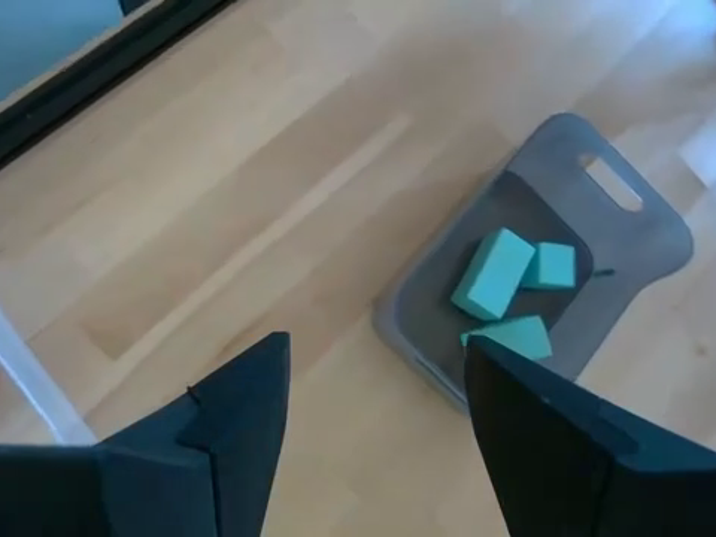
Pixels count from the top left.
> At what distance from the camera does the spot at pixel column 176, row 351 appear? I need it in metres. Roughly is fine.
Approximately 0.33 metres.
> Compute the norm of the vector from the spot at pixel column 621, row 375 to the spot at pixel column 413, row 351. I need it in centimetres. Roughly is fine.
Somewhere around 19 centimetres.
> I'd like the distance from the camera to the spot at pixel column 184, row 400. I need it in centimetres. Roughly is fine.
About 7 centimetres from the camera.
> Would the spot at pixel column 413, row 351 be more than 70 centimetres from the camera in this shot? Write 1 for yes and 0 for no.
0
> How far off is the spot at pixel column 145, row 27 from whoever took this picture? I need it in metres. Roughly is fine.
Looks like 0.34 metres.
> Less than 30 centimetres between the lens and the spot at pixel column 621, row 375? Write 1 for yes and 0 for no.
0
